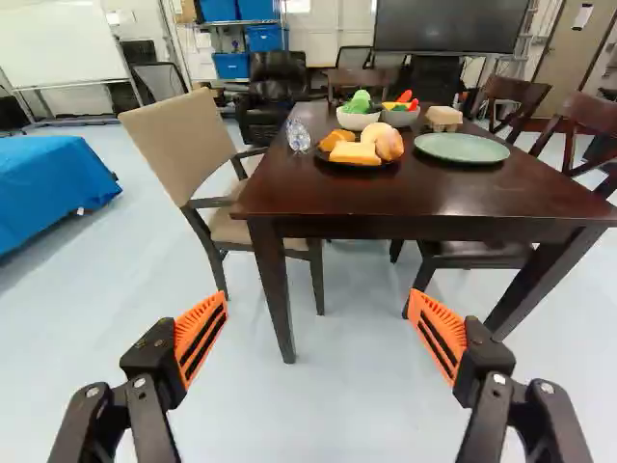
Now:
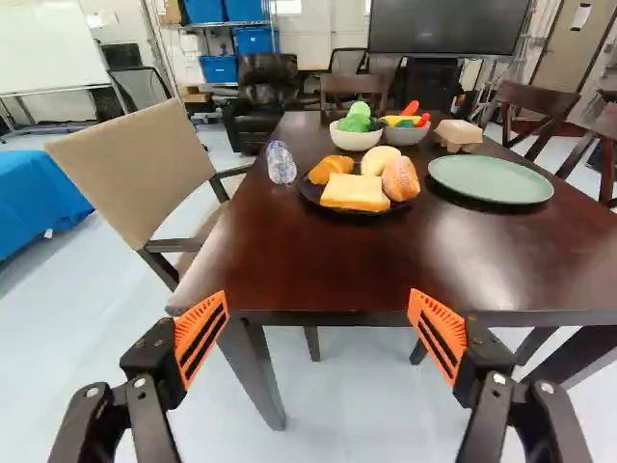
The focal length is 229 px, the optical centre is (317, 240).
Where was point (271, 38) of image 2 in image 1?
[281, 36]
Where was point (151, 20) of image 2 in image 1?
[167, 19]
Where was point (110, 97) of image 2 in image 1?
[126, 92]
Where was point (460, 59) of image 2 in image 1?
[461, 57]
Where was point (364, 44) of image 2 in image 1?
[370, 43]
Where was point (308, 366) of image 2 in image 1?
[315, 317]
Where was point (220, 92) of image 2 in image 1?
[231, 87]
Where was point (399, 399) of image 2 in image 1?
[392, 344]
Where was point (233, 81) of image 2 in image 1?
[245, 77]
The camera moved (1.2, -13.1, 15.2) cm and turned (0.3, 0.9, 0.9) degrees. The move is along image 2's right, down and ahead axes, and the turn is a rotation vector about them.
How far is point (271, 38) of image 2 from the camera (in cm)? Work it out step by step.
In image 1: (281, 36)
Lens distortion: small
With the camera's turn undone = (281, 36) rotated by (-0.3, -0.9, -0.9) degrees = (274, 38)
Shift in x = 274 - 271 = 3 px, too small to triangulate
Depth by eye ≈ 271.2 cm
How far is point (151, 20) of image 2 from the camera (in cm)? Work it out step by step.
In image 1: (167, 19)
Lens distortion: too large to triangulate
Depth by eye ≈ 311.4 cm
